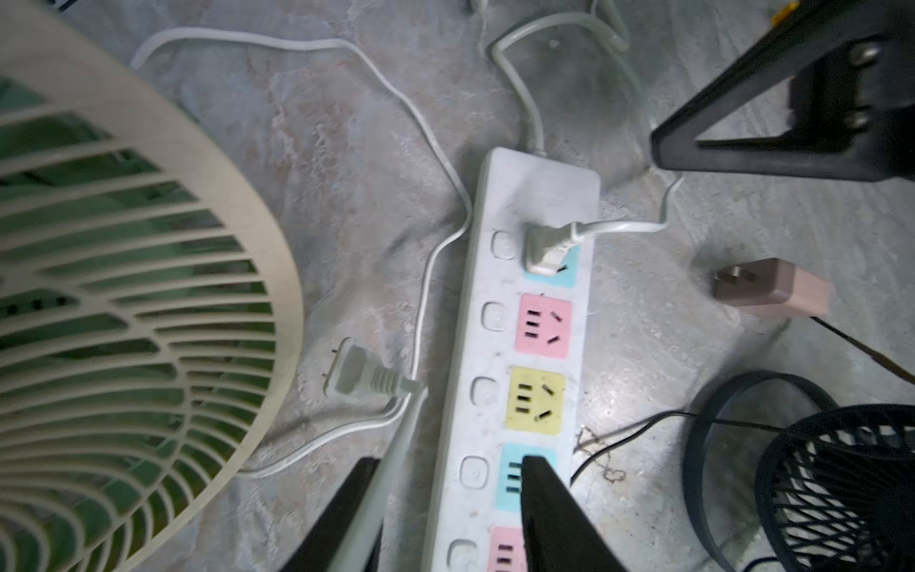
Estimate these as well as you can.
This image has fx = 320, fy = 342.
Which side edge of the image is the power strip located at [539, 189] not nearer to than the cream-grilled fan located at [125, 296], right or left?
[A] right [B] left
[B] left

After turning the image 90 degrees counterclockwise, is the cream-grilled fan located at [125, 296] above or below the power strip located at [539, 189]?
[A] above [B] below
[B] below

Suppose you list the objects from nearest to farthest relative to the camera. Is the power strip located at [539, 189] listed earlier than the cream-grilled fan located at [125, 296]?
[A] no [B] yes
[A] no

If a sensor reports each object's distance from the lens in meters, which reading would be higher, the power strip located at [539, 189] or the cream-grilled fan located at [125, 296]?
[A] the cream-grilled fan [B] the power strip
[B] the power strip

